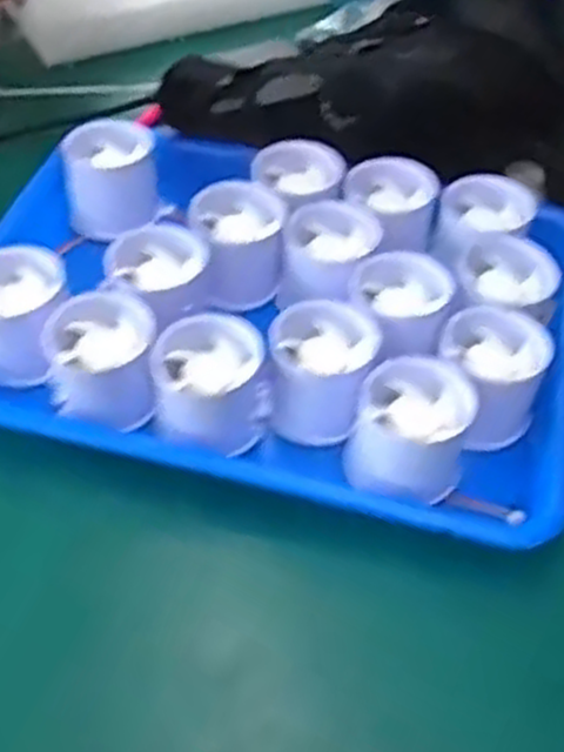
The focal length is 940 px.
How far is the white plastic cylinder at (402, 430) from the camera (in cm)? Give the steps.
Opposite edges: (429, 358), (393, 497)
Physical span ≈ 7.0 cm
Apparent span = √((429 - 393)² + (497 - 358)²) = 144 px
Distance from the camera = focal length · physical span / apparent span = 940 · 7.0 / 144 = 45.7 cm
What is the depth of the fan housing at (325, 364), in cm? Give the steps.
Opposite edges: (325, 300), (325, 446)
Physical span ≈ 7.4 cm
Apparent span = 446 - 300 = 146 px
Distance from the camera = focal length · physical span / apparent span = 940 · 7.4 / 146 = 47.6 cm
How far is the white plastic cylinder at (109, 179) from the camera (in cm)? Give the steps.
Opposite edges: (109, 118), (109, 242)
Physical span ≈ 7.6 cm
Apparent span = 242 - 118 = 124 px
Distance from the camera = focal length · physical span / apparent span = 940 · 7.6 / 124 = 57.6 cm
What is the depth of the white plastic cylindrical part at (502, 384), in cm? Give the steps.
Opposite edges: (491, 305), (491, 451)
Physical span ≈ 7.4 cm
Apparent span = 451 - 305 = 146 px
Distance from the camera = focal length · physical span / apparent span = 940 · 7.4 / 146 = 47.6 cm
